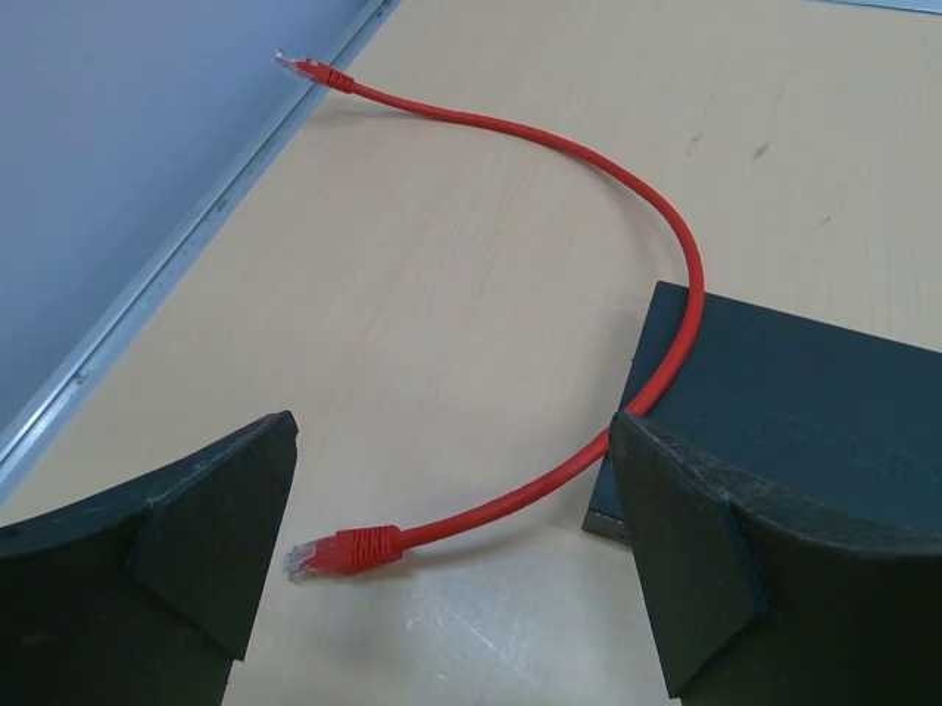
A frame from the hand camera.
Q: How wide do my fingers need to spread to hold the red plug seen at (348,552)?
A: 0.015 metres
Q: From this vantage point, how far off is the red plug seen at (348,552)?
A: 0.194 metres
